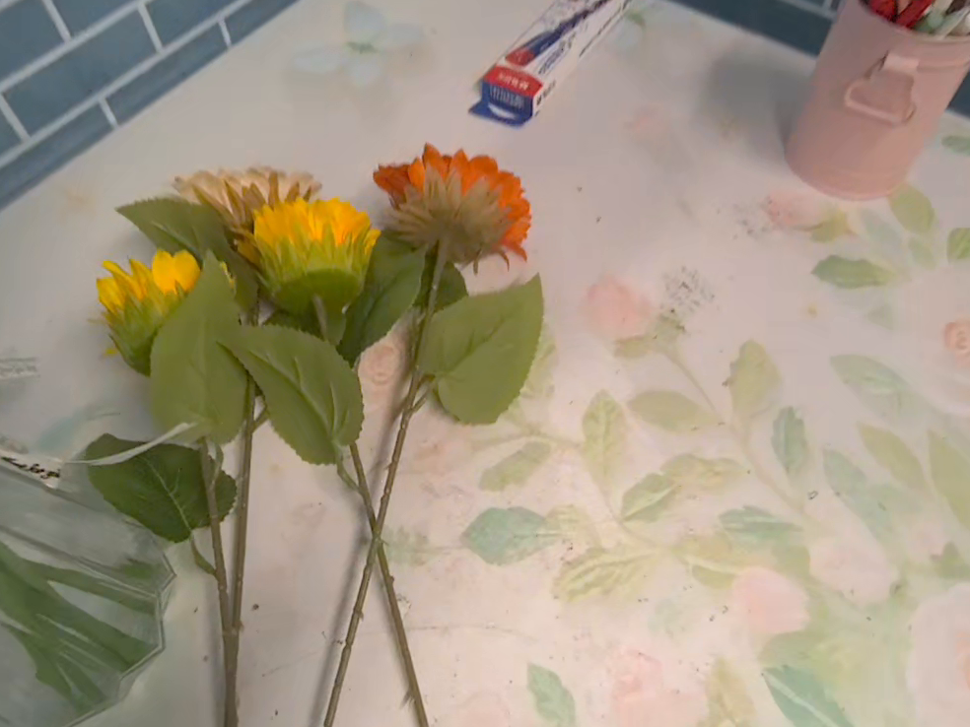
If a marble started at the broad serrated leaf at 154,487 and rolled straight toward the left edge of the photo, would it cross the photo's centre line?
no
In the camera view, does sliding the big leaf at 482,335 toward the broad serrated leaf at 154,487 mean moving it left or right?
left
